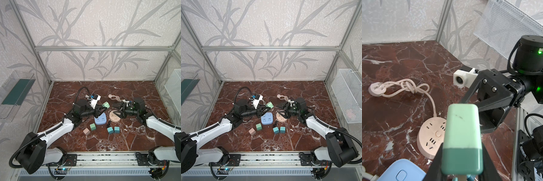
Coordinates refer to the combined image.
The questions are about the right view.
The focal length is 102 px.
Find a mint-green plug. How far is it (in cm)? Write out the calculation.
Pixel: (462, 137)
Edge pixels: (444, 139), (481, 139)
Span in pixels = 481 − 444 = 37 px
Physical span ≈ 2.5 cm
Distance from the camera = focal length × physical span / span in pixels = 102 × 2.5 / 37 = 6.9 cm
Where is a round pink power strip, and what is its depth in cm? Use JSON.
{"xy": [430, 137], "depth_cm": 26.8}
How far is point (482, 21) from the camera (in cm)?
56.6
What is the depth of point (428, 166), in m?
0.252
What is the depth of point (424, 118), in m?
0.323
